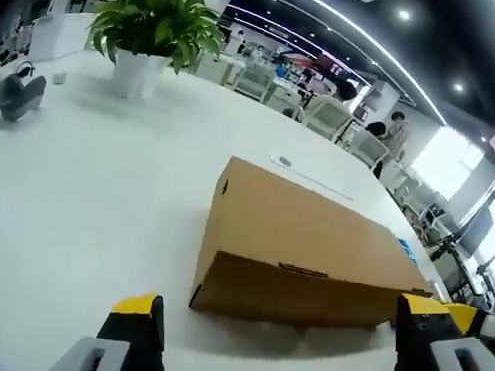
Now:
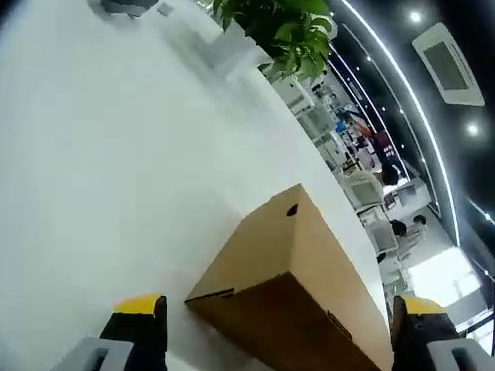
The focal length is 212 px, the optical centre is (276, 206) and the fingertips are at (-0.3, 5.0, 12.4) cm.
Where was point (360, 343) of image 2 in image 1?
[347, 273]
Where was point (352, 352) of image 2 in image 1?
[343, 286]
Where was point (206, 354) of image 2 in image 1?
[223, 338]
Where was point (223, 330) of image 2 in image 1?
[228, 312]
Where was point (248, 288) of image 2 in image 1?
[210, 272]
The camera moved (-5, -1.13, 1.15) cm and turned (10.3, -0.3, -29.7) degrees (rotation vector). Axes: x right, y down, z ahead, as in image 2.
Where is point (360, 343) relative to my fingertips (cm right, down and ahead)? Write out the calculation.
Match in image 1: (347, 273)
Lens distortion: too large to triangulate
Depth ≈ 13.7 cm
Right of the camera ≈ 6.9 cm
Down from the camera ≈ 11.3 cm
Offset = (right, down, depth) - fingertips = (6.9, 11.3, 13.7) - (-0.3, 5.0, 12.4) = (7.2, 6.3, 1.3) cm
Would closing now pinch that exact spot? no
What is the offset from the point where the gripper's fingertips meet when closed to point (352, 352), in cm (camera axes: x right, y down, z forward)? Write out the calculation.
Match in image 1: (343, 286)
Lens distortion: too large to triangulate
Depth ≈ 13.4 cm
Right of the camera ≈ 6.2 cm
Down from the camera ≈ 11.9 cm
Offset = (right, down, depth) - fingertips = (6.2, 11.9, 13.4) - (-0.3, 5.0, 12.4) = (6.5, 6.9, 1.0) cm
Would closing now pinch that exact spot? no
